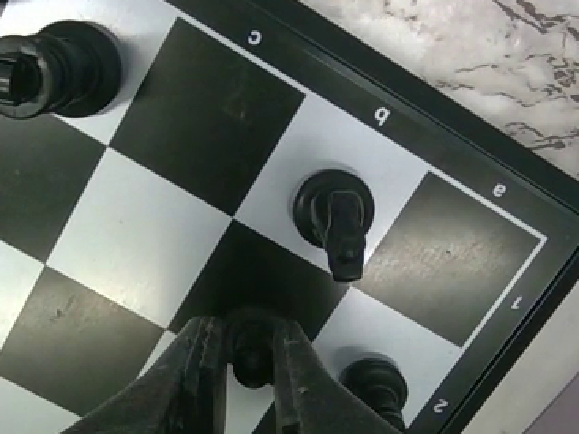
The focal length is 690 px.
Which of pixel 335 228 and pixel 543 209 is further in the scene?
pixel 543 209

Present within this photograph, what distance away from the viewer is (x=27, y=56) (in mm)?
106

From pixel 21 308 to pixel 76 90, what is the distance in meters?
0.058

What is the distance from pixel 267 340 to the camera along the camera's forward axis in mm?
154

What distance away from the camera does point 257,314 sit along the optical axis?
0.523 ft

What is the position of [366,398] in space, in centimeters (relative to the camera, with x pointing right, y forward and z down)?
(1.8, 16.3, 4.4)

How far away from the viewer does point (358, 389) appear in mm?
163

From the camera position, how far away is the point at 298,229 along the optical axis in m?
0.153

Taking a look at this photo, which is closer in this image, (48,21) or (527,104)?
(48,21)

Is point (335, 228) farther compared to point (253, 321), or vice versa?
point (253, 321)

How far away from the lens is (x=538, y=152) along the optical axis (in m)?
0.170

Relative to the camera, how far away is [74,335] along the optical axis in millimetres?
160

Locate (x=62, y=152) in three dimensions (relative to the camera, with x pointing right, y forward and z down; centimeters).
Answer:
(-5.0, 14.9, -1.4)

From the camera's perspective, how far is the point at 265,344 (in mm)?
154

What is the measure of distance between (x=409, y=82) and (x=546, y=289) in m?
0.059

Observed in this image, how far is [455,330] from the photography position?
16.3 cm

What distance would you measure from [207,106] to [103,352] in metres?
0.064

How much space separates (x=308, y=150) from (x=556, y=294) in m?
0.068

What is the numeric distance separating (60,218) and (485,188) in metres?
0.095

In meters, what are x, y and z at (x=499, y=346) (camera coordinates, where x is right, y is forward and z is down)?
(0.050, 0.165, 0.031)

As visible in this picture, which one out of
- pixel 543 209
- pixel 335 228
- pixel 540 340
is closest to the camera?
pixel 335 228

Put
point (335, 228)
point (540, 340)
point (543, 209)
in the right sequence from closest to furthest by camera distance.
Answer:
point (335, 228), point (543, 209), point (540, 340)

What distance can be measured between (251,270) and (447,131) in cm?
5.3
